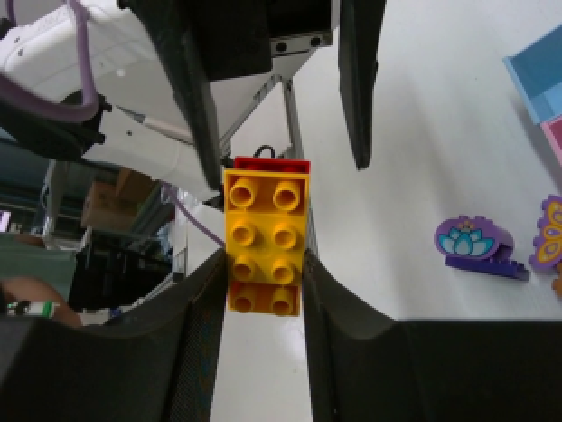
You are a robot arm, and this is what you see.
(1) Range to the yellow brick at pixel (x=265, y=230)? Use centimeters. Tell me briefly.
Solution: About 13.2 cm.
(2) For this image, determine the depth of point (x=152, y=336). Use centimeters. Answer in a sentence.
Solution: I'd estimate 5.9 cm.
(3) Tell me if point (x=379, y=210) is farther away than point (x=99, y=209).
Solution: no
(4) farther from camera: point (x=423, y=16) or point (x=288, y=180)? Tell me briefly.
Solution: Point (x=423, y=16), I'd say.
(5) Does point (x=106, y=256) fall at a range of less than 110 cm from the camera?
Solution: no
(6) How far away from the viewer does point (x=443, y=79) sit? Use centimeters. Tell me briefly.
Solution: About 42.9 cm from the camera.
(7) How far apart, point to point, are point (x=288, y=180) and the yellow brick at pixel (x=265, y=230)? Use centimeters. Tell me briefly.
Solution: Just about 2.2 cm.
